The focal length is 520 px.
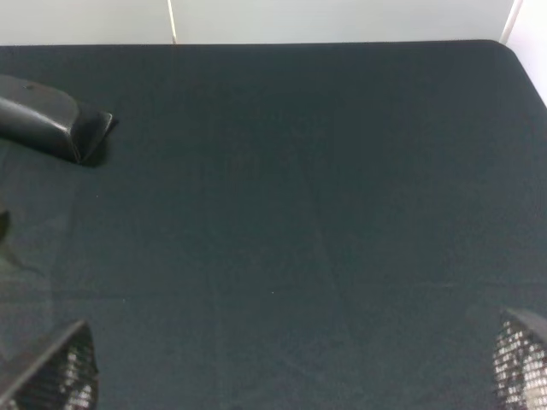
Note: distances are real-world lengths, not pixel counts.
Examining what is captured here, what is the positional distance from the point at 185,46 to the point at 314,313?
1.244 feet

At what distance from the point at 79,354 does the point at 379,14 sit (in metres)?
0.62

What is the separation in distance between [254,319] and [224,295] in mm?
31

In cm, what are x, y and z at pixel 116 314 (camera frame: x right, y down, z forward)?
(-11.7, 8.1, 38.7)

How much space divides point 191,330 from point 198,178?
0.507ft

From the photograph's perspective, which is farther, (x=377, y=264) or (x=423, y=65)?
(x=423, y=65)

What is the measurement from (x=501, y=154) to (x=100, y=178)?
0.38 m

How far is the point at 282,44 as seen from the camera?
635 mm

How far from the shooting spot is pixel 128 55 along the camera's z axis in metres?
0.60

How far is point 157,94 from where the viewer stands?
0.56 meters

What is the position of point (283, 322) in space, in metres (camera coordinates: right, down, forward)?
(0.006, 0.087, 0.387)

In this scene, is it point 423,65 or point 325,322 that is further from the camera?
point 423,65

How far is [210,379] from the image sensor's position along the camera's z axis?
0.36 meters

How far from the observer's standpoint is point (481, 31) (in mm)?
665

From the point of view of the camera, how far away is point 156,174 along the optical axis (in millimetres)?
481

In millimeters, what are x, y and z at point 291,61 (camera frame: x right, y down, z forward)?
(18, -169, 611)

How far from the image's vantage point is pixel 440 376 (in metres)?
0.36

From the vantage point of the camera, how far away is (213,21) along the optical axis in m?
0.63

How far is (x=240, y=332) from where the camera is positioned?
1.248 ft

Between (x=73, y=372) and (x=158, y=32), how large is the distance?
0.59 metres

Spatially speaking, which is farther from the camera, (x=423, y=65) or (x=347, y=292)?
(x=423, y=65)
